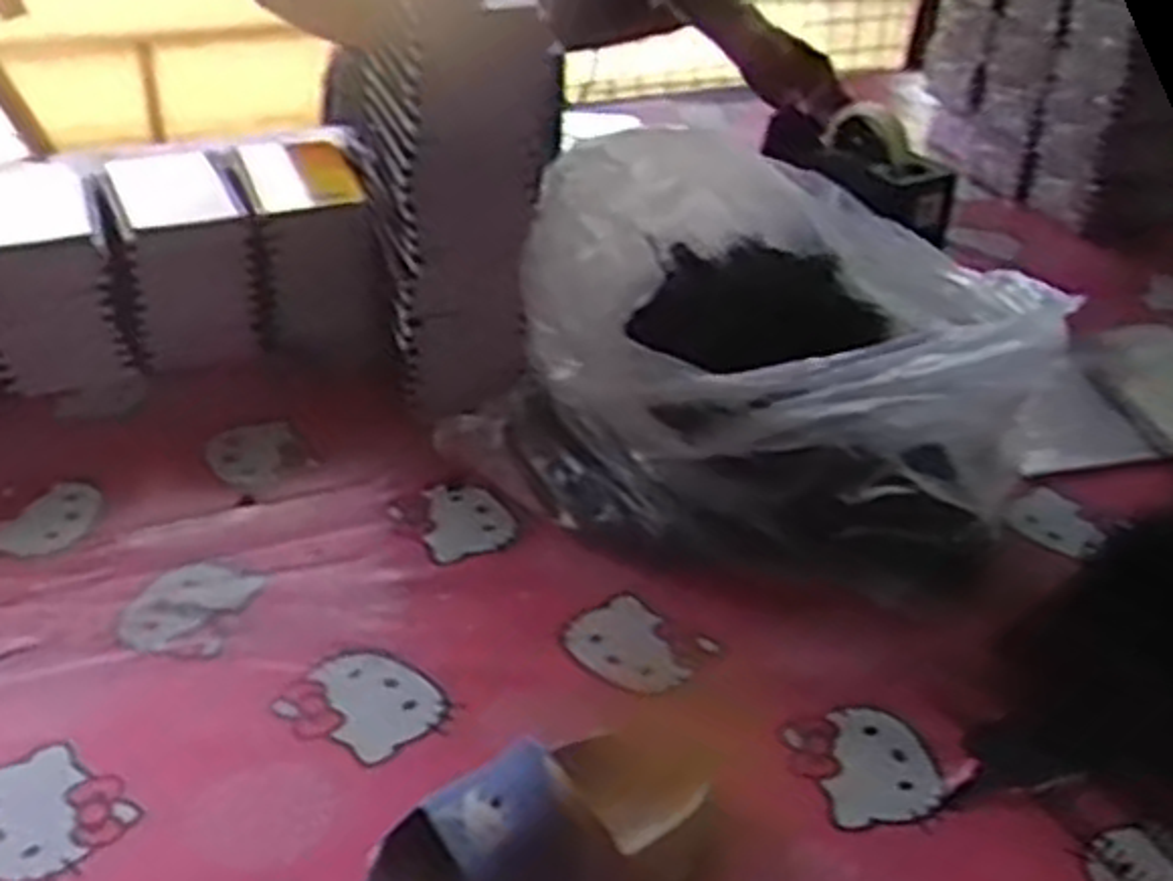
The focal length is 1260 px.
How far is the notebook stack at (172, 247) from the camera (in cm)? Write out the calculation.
Edges: (167, 150), (214, 364)
Real span ~ 16.8 cm
Span in pixels = sqrt((214 - 167)**2 + (364 - 150)**2) = 219 px
Distance = focal length * real span / span in pixels = 1260 * 16.8 / 219 = 96.7 cm
